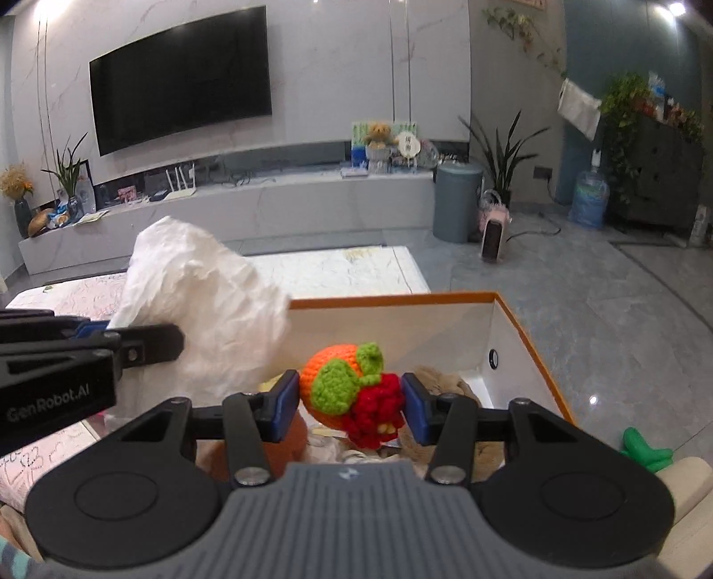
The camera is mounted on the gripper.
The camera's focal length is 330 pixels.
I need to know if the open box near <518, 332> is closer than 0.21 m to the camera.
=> no
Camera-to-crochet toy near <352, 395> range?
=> Estimated at 0.12 m.
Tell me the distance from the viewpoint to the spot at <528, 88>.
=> About 1.57 m.
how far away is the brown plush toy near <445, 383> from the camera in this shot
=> The camera is 0.28 m from the brown plush toy near <445, 383>.
